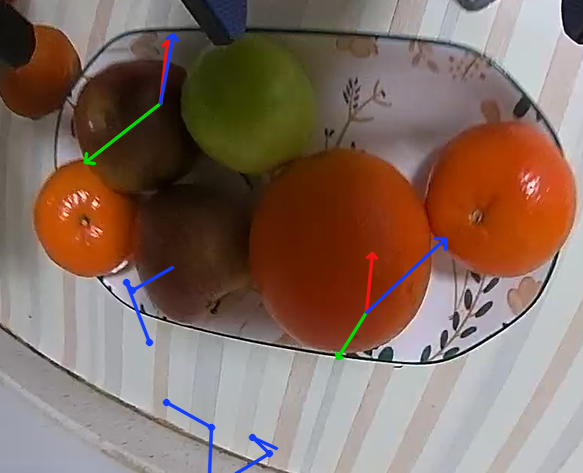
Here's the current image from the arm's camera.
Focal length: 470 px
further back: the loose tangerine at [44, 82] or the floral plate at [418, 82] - The loose tangerine.
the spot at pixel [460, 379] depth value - 0.25 m.
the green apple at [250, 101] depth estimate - 0.18 m.
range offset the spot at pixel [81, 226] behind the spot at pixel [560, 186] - 0.07 m.
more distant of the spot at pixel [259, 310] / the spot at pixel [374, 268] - The spot at pixel [259, 310].
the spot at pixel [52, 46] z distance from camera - 0.23 m.
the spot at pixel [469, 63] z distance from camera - 0.18 m.
